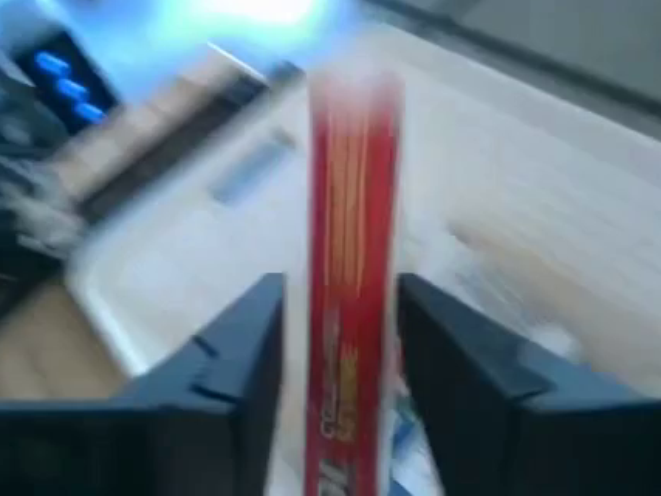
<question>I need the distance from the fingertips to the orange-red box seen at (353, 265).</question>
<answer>2 centimeters</answer>
